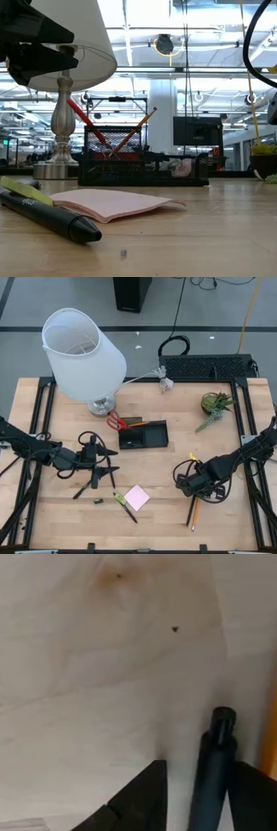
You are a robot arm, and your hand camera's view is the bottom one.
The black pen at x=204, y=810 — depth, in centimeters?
10.4 cm
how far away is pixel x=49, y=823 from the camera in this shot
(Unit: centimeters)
12.8 cm
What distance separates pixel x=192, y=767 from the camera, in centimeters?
10.2 cm
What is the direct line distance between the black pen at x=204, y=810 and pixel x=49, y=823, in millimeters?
59 mm
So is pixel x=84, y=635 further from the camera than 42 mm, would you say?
yes
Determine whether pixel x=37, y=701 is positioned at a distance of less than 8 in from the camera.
yes
